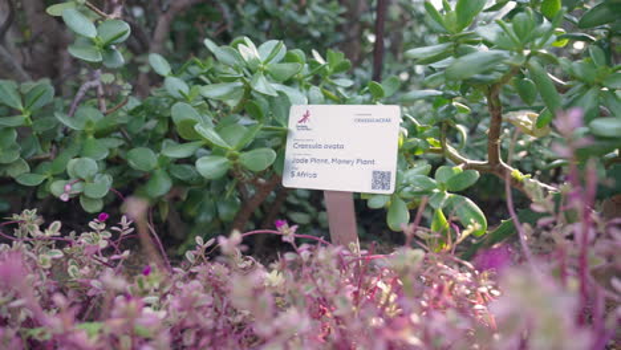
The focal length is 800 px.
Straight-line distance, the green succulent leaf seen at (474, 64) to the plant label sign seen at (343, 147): 0.22 m.
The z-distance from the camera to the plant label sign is 0.96 m.
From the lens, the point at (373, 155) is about 0.94 m away.
